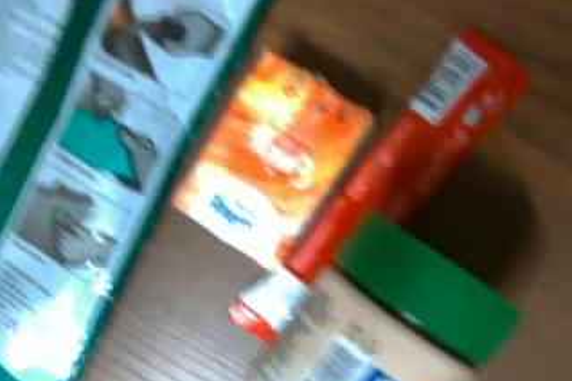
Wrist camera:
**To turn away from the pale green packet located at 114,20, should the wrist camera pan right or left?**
Right.

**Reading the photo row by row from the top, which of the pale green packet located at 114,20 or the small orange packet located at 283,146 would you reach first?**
The pale green packet.

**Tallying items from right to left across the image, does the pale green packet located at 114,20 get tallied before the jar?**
No.

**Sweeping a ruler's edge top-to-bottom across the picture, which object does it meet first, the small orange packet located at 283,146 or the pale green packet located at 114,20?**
The pale green packet.

